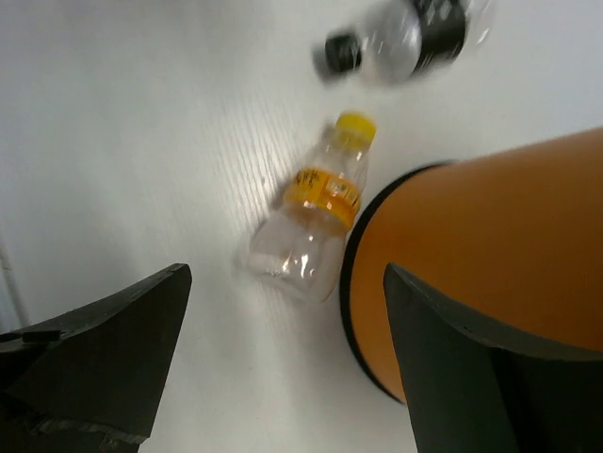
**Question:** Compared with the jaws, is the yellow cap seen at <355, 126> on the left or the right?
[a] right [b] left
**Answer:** a

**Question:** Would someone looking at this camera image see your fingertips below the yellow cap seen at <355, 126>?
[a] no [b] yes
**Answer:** b

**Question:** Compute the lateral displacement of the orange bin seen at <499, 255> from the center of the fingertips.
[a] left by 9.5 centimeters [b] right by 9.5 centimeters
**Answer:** b

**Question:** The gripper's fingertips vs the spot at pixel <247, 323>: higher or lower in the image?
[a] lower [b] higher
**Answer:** b

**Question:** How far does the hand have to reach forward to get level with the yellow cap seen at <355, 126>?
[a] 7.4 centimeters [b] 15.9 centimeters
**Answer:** b

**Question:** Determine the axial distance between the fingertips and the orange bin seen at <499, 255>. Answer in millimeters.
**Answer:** 15 millimeters

